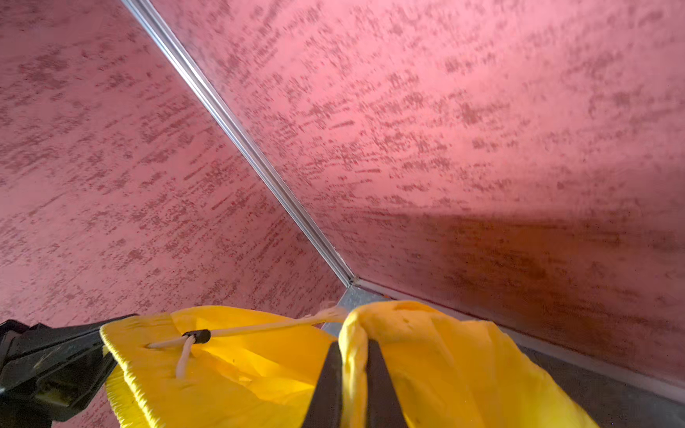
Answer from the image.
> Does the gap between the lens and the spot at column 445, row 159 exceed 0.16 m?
yep
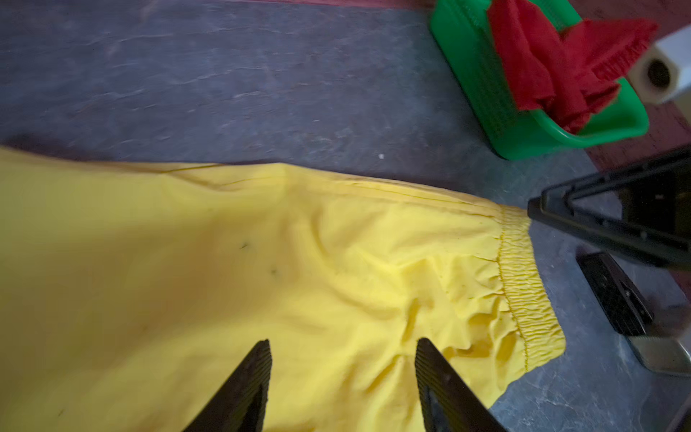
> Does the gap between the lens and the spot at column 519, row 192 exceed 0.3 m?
yep
